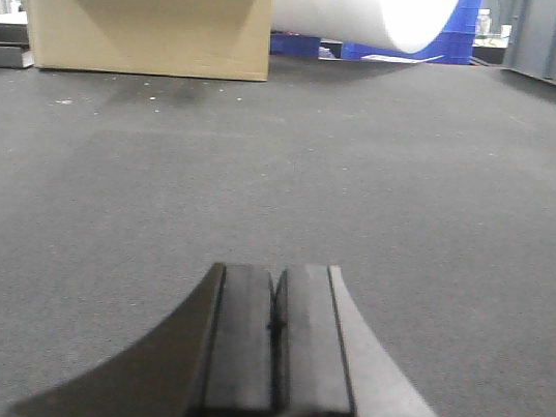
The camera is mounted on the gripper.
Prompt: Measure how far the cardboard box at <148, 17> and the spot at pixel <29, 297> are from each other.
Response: They're about 72.1cm apart.

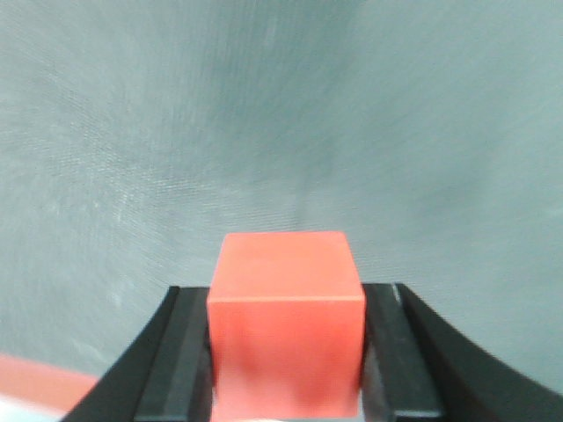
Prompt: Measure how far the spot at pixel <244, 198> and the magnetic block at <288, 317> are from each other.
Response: They're about 11.4cm apart.

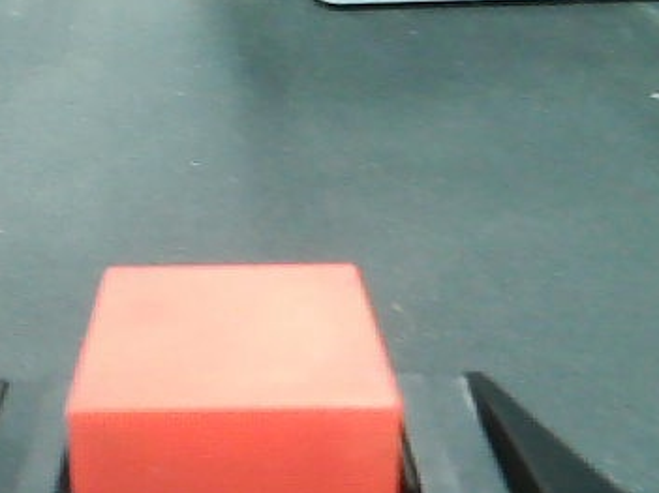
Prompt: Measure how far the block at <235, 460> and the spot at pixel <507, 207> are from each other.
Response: They're about 53.5cm apart.

